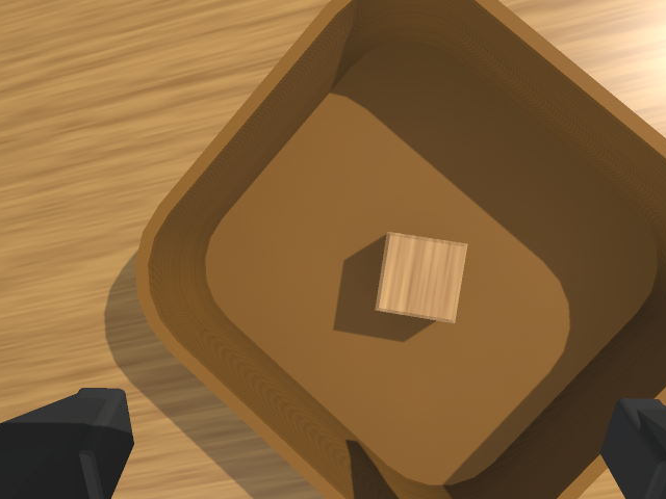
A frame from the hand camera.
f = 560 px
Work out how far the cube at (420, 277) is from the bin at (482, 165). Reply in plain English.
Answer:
Straight line: 5.7 cm.
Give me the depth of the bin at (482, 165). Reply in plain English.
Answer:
21.9 cm or so.
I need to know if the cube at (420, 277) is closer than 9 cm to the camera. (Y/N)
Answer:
N.
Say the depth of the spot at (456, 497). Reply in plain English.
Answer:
Estimated at 21.1 cm.
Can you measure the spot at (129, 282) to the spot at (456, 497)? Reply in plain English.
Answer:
I get 15.9 cm.
